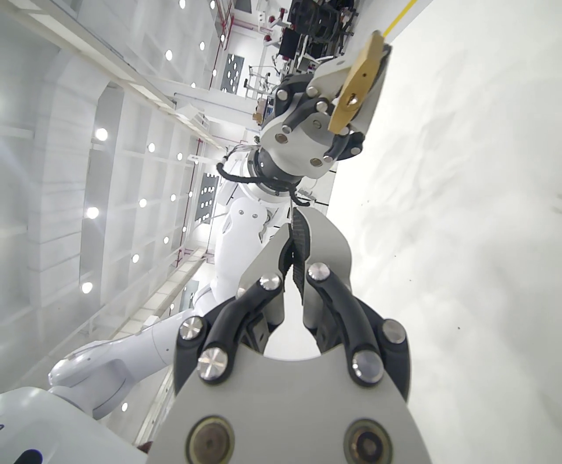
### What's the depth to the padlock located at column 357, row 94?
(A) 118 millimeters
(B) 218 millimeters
A

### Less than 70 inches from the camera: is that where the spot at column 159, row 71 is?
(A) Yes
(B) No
B

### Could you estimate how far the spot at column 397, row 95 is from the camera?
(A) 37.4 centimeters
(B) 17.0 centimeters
A

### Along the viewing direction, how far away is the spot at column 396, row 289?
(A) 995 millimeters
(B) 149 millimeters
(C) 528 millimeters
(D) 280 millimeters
D

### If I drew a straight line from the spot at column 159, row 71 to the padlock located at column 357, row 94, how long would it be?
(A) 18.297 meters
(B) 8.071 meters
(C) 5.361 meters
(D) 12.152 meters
C

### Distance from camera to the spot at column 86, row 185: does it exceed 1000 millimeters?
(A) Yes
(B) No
A

